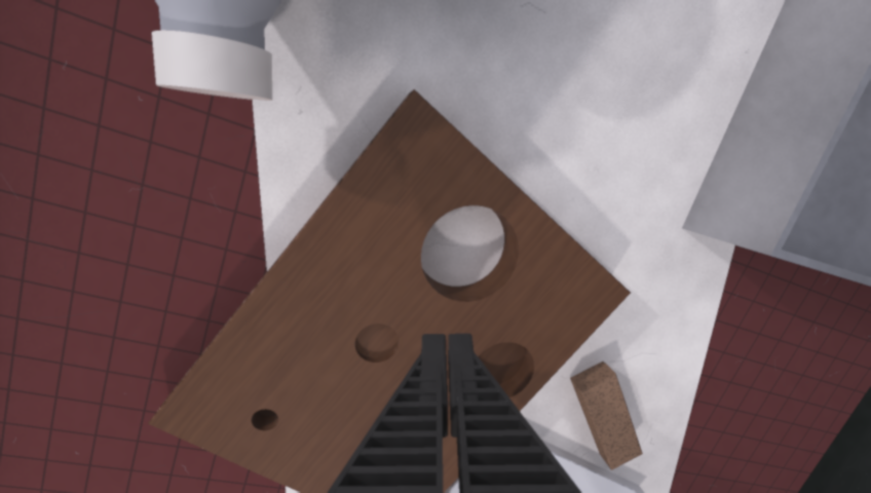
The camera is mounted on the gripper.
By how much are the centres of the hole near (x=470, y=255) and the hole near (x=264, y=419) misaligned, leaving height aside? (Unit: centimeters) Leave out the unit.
11.4
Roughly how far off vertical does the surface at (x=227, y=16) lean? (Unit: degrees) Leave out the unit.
59
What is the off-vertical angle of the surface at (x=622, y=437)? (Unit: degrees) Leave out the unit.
90
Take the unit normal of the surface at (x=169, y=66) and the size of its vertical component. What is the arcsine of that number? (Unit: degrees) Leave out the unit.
61
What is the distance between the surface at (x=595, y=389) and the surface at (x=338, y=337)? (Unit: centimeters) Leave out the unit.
13.5
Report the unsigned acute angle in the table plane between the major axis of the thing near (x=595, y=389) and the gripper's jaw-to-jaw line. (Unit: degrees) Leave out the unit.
67
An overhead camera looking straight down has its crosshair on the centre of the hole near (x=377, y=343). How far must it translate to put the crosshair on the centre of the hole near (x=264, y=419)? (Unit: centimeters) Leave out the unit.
5.9
